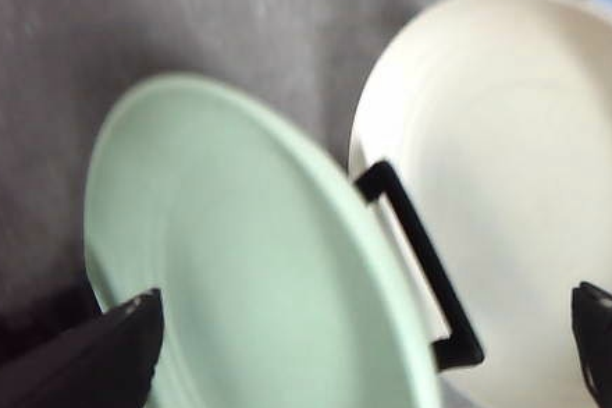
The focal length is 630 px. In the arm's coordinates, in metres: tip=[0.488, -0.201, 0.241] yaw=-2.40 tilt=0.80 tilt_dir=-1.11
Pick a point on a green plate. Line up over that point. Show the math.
Green plate: pixel (263, 305)
Spot straight below the gripper: (284, 367)
Error right in the image ≈ -0.009 m
Error up in the image ≈ 0.021 m
Image right, in the arm's axes = (cos(yaw), sin(yaw)) = (cos(-2.40), sin(-2.40)) = (-0.737, -0.675)
Image up, in the arm's axes = (-sin(yaw), cos(yaw)) = (0.675, -0.737)
Move = error right × image right + error up × image up = -0.009 × (-0.737, -0.675) + 0.021 × (0.675, -0.737) = (0.021, -0.009) m
New position = tip + move = (0.488, -0.201) + (0.021, -0.009) = (0.509, -0.210) m
Length of the move = √(0.021² + (-0.009)²) = 0.023 m
Lined up already (within 0.02 m)? 0.023 ≥ 0.02, so no
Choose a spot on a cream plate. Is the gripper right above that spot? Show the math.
Cream plate: pixel (568, 222)
Spot straight below the gripper: (284, 367)
Error right in the image ≈ 0.119 m
Error up in the image ≈ 0.063 m
Image right, in the arm's axes = (cos(yaw), sin(yaw)) = (cos(-2.40), sin(-2.40)) = (-0.737, -0.675)
Image up, in the arm's axes = (-sin(yaw), cos(yaw)) = (0.675, -0.737)
Move = error right × image right + error up × image up = 0.119 × (-0.737, -0.675) + 0.063 × (0.675, -0.737) = (-0.045, -0.127) m
New position = tip + move = (0.488, -0.201) + (-0.045, -0.127) = (0.443, -0.328) m
Length of the move = √((-0.045)² + (-0.127)²) = 0.135 m
Lined up (within 0.02 m)? 0.135 ≥ 0.02, so no
